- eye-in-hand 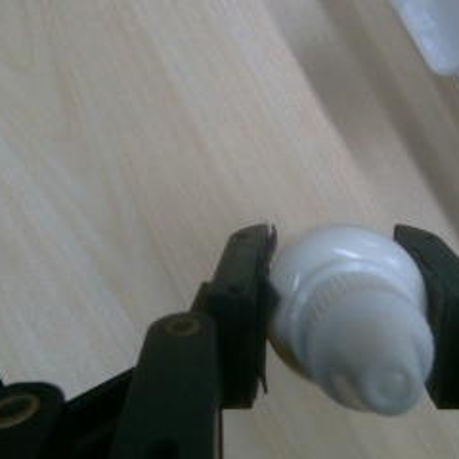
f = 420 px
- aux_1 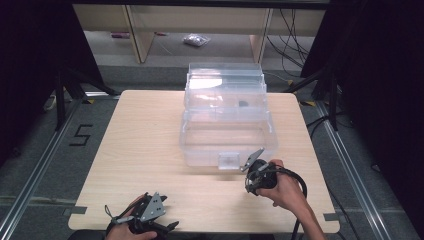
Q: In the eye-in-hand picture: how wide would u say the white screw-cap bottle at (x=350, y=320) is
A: 3.0cm
